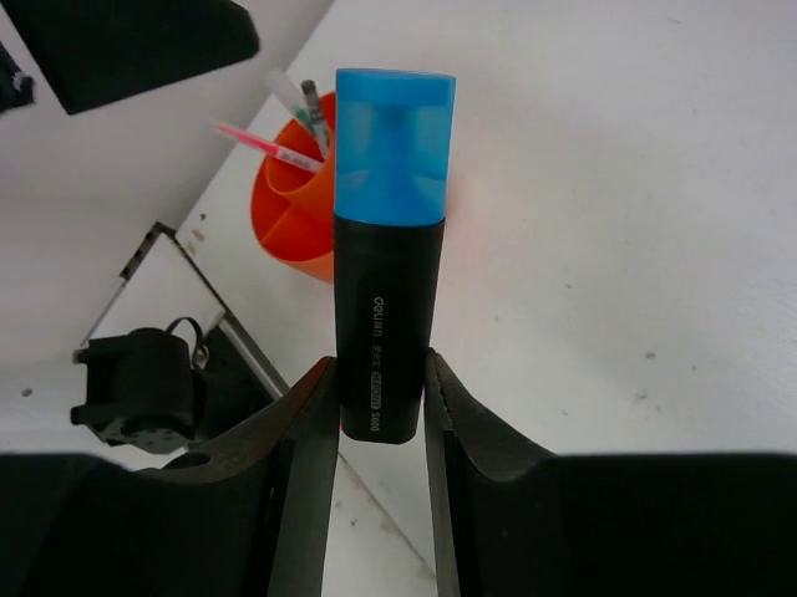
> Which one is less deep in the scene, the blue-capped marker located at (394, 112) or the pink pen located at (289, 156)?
blue-capped marker
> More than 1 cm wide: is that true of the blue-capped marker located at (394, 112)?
yes
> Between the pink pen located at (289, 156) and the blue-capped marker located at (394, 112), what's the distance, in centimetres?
28.9
